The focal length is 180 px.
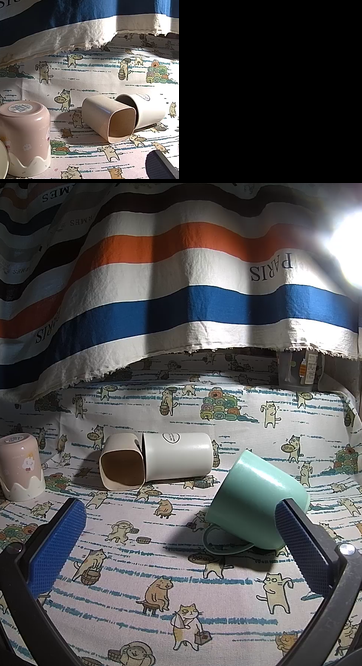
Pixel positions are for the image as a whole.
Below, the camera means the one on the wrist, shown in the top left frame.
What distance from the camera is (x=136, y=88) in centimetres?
47.1

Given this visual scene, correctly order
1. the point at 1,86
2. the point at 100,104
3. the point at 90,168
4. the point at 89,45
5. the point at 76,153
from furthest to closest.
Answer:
the point at 1,86, the point at 100,104, the point at 89,45, the point at 76,153, the point at 90,168

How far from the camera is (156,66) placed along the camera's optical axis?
473mm

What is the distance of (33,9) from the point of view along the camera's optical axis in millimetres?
314

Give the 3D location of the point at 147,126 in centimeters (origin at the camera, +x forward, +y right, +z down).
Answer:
(42.4, 14.2, 8.7)

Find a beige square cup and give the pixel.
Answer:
(110,118)

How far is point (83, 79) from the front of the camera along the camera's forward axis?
0.438m

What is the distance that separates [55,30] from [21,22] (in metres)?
0.077

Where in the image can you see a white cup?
(145, 110)

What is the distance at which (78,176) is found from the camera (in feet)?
0.797

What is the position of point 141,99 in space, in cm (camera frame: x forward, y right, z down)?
(37.9, 11.1, 2.0)

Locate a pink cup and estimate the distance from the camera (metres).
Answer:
(24,136), 0.215 metres

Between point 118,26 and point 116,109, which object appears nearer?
point 116,109

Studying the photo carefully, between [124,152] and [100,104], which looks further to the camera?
[100,104]

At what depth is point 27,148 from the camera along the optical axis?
22.0 centimetres

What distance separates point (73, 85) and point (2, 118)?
0.239 meters

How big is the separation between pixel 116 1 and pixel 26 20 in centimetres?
20.5

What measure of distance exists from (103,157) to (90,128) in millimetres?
112

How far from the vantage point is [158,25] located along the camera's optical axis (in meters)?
0.381

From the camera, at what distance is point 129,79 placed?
0.464 metres
